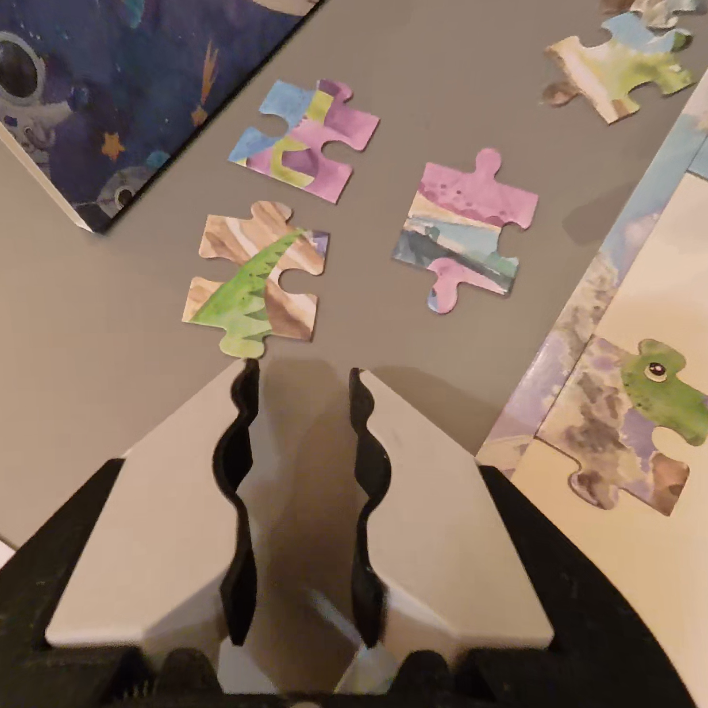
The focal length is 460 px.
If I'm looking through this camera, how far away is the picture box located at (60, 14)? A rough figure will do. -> ~14 centimetres
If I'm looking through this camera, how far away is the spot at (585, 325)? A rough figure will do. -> ~18 centimetres
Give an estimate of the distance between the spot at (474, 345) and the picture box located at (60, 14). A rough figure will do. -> ~16 centimetres
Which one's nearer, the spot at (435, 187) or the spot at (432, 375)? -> the spot at (432, 375)
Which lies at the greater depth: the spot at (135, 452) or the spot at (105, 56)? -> the spot at (105, 56)
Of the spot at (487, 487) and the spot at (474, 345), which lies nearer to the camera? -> the spot at (487, 487)
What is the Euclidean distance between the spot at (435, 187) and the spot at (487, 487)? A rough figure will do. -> ~14 centimetres
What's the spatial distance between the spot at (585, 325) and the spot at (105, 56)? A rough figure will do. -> ~18 centimetres
